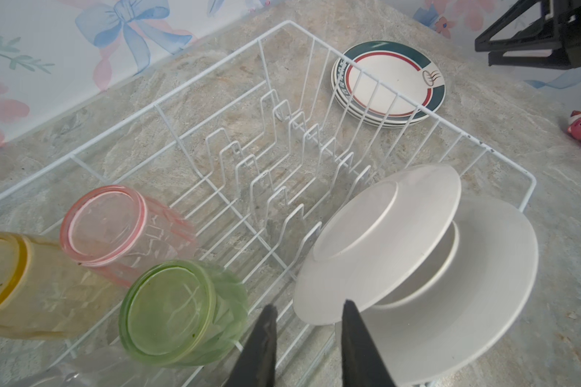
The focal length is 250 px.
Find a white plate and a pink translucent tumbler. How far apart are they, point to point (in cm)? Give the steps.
White plate: pixel (386, 230), depth ≈ 17.5 cm
Pink translucent tumbler: pixel (122, 233), depth ≈ 19.6 cm
Gap across the image ≈ 20.3 cm
Depth gap = 19.6 - 17.5 = 2.1 cm
Total distance = √(gap across the image² + depth gap²) = √(20.3² + 2.1²) = 20.4 cm
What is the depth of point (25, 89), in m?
0.363
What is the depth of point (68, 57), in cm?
37.7
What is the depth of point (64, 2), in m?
0.342
